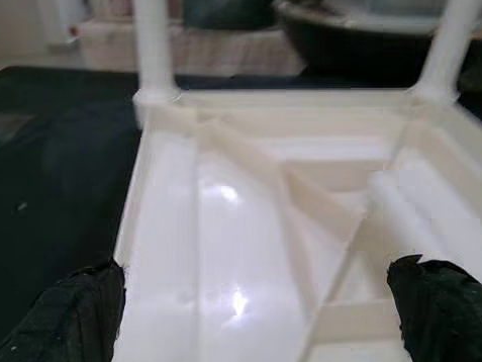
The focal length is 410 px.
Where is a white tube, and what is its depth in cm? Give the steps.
Location: (438, 82)
Opposite edges: (434, 39), (467, 49)
Size in pixels = √((467 − 434)² + (49 − 39)²) = 34 px
Actual size ≈ 3.2 cm
Depth = focal length × actual size ÷ size in pixels = 410 × 3.2 ÷ 34 = 38.6 cm
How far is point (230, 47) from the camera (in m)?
0.929
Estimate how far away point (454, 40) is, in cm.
39.8
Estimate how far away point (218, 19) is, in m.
0.908
